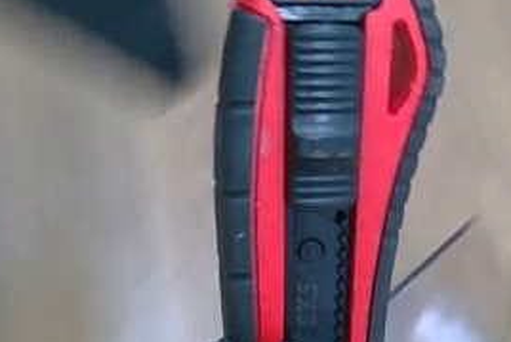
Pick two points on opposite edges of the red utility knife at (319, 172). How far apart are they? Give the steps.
Real size ≈ 3.5 cm
Endpoints: (216, 156), (408, 187)
Apparent size = √((408 - 216)² + (187 - 156)²) = 194 px
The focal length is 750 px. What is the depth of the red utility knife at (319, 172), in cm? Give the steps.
Depth = focal length · real size / apparent size = 750 · 3.5 / 194 = 13.5 cm
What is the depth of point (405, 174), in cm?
13.6
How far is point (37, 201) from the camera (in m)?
0.376
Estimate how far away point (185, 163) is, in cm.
40.5
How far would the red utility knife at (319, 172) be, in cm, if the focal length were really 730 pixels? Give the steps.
Depth = focal length · real size / apparent size = 730 · 3.5 / 194 = 13.2 cm
